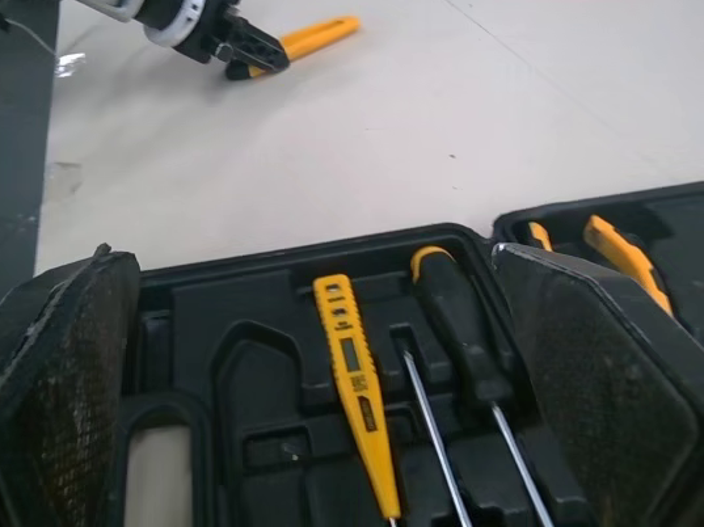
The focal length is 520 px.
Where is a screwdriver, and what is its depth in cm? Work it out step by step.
Pixel: (355, 376)
Edge pixels: (344, 405), (381, 396)
Apparent size = sqrt((381 - 344)**2 + (405 - 396)**2) = 38 px
Actual size ~ 1.6 cm
Depth = focal length * actual size / apparent size = 520 * 1.6 / 38 = 21.9 cm
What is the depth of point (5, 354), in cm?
5.9
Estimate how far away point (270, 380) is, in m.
0.233
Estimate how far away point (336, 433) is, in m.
0.213
